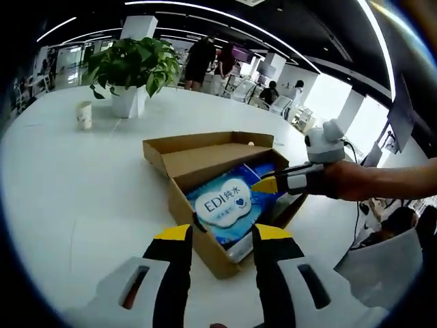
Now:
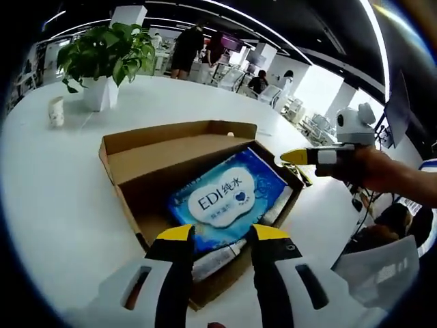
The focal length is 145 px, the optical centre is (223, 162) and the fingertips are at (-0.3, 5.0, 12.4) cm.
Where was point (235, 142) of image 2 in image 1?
[256, 150]
